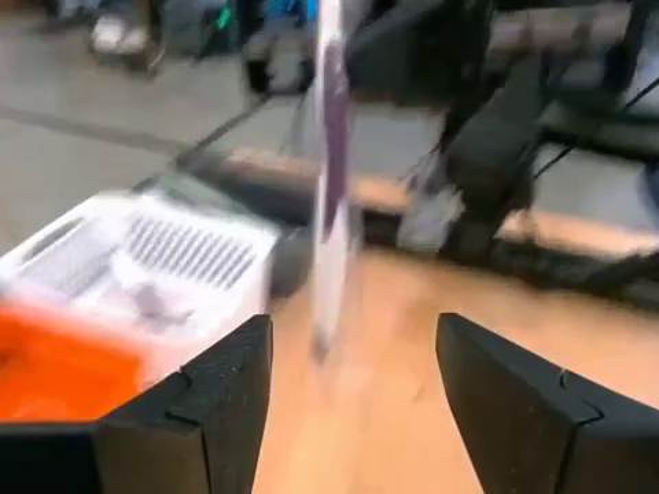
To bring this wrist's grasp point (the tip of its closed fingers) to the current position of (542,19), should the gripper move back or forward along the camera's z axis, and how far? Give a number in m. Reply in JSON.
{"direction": "forward", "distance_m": 0.080}

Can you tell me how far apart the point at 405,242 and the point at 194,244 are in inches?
9.41

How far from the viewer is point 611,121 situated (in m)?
0.76

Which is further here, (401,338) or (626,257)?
(626,257)

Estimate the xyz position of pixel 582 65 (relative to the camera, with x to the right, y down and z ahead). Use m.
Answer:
(0.111, -0.080, 0.198)

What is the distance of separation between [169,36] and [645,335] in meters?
4.83

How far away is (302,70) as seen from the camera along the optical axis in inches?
9.38

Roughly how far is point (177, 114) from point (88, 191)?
1.21 meters

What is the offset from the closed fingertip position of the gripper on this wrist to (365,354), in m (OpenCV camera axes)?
(0.027, 0.077, 0.294)

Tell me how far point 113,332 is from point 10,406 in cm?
11.0

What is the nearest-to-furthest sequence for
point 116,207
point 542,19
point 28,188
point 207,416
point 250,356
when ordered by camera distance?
point 207,416 < point 250,356 < point 542,19 < point 116,207 < point 28,188

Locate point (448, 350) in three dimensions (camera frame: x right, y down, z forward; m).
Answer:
(0.026, 0.023, 0.100)

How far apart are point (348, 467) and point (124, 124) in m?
3.21

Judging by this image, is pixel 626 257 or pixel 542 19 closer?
pixel 542 19

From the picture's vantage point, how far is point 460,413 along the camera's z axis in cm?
9.4

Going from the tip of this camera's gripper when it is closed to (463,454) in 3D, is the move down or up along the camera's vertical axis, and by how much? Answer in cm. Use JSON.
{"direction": "down", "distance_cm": 13.4}

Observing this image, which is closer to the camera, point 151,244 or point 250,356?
point 250,356

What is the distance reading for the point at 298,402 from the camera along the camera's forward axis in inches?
14.04

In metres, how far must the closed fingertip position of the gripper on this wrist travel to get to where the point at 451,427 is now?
0.28

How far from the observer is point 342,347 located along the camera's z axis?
1.335 feet

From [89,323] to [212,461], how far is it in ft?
0.96

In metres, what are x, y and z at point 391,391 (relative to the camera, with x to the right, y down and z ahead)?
(0.052, 0.121, 0.372)

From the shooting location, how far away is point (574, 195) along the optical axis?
203.8 cm

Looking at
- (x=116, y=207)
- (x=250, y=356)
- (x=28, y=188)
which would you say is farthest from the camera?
(x=28, y=188)

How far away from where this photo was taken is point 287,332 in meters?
0.42

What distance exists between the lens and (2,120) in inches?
115.46

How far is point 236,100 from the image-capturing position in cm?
352.0
